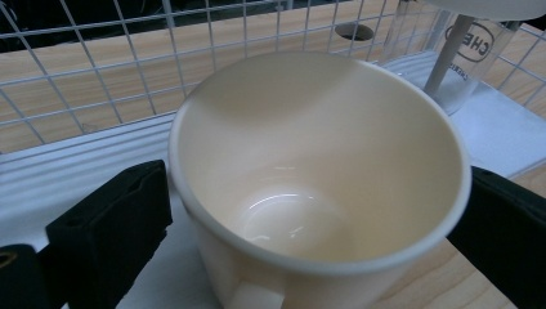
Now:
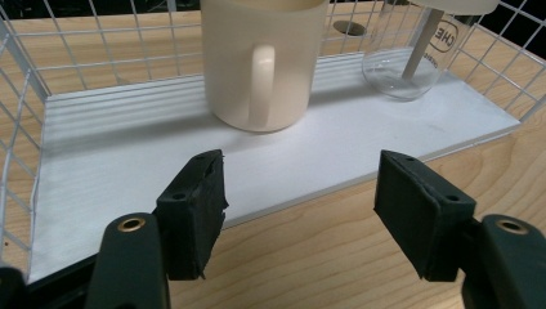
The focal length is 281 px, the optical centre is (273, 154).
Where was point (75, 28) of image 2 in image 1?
[41, 62]
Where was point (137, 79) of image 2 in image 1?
[108, 120]
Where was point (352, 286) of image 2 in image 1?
out of view
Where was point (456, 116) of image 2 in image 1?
[494, 139]
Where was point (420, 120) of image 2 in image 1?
hidden
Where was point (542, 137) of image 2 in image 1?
out of view
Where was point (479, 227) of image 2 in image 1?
on the gripper
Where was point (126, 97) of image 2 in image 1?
[90, 150]
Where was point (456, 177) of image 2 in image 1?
hidden
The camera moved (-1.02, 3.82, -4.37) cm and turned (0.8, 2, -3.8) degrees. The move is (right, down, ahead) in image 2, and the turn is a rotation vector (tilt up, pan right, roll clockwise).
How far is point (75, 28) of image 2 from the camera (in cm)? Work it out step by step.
Same point in image 1: (41, 62)
Lens distortion: small
With the camera's turn undone = (41, 62) rotated by (-0.8, -2, 3.8) degrees = (32, 48)
Shift in x = 32 - 75 = -43 px
Pixels from centre = 32 - 273 = -241 px
Depth = (focal length * move right - pixels from centre * move ahead) / shift = (281 * (-1.02) - (-241) * (-4.37)) / (-43) = (-286.62 - 1053.17) / (-43) = -1339.79 / (-43) = 31.2 cm
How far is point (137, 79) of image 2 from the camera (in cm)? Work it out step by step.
Same point in image 1: (108, 120)
Lens distortion: small
With the camera's turn undone = (108, 120) rotated by (-0.8, -2, 3.8) degrees = (97, 112)
Shift in x = 97 - 137 = -40 px
Pixels from centre = 97 - 273 = -176 px
Depth = (focal length * move right - pixels from centre * move ahead) / shift = (281 * (-1.02) - (-176) * (-4.37)) / (-40) = (-286.62 - 769.12) / (-40) = -1055.74 / (-40) = 26.4 cm
